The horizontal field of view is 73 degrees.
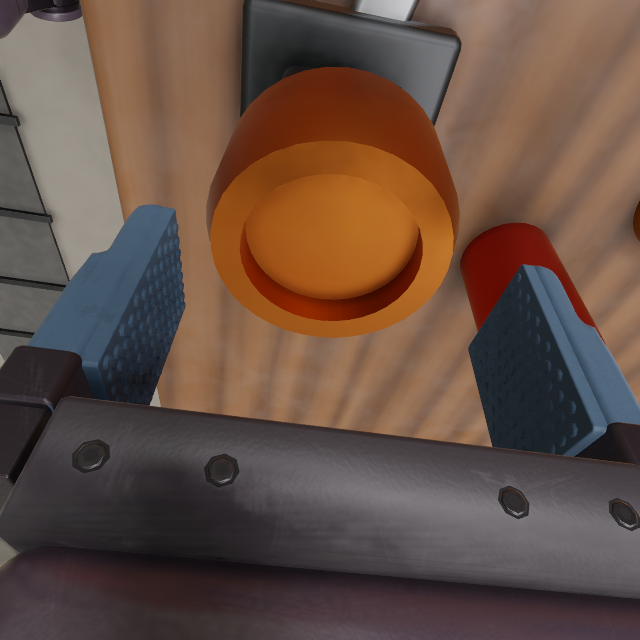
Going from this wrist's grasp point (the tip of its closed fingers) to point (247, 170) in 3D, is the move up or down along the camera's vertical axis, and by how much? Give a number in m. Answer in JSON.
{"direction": "up", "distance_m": 0.043}

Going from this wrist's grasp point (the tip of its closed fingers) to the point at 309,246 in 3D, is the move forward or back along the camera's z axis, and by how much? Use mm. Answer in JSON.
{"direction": "forward", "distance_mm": 65}

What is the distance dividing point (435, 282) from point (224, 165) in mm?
99

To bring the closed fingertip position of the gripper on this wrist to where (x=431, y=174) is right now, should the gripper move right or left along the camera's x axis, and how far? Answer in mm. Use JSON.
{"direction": "right", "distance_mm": 34}

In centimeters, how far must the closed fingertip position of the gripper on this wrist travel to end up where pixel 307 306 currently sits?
8.4

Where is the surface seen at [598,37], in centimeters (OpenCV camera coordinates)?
(15.9, -16.1, 24.8)

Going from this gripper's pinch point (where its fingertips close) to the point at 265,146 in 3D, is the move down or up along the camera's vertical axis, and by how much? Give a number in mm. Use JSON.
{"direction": "up", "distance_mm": 51}

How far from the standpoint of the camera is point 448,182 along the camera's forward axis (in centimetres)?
16.6

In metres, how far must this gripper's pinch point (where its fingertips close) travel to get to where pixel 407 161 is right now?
0.055

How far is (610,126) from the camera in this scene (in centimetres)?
28.3

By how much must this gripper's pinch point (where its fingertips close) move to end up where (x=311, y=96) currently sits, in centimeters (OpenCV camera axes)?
(-1.0, -7.3, 3.1)

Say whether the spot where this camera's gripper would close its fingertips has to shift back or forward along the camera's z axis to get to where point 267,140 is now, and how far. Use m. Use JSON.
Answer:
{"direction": "forward", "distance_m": 0.022}

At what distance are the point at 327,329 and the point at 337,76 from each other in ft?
0.361

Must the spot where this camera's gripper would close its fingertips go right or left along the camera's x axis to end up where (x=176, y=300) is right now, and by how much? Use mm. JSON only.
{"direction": "left", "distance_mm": 48}

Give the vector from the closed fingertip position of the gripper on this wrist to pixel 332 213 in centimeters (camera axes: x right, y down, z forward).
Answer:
(-0.1, -3.5, 5.2)

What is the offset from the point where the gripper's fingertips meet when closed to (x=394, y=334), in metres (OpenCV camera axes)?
(0.069, 0.025, 0.306)

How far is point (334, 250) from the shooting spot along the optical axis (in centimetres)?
19.7

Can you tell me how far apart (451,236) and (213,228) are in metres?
0.094

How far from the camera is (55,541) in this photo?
0.174ft

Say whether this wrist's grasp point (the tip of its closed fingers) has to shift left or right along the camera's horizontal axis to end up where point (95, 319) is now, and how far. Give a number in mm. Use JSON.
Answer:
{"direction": "left", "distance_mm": 49}
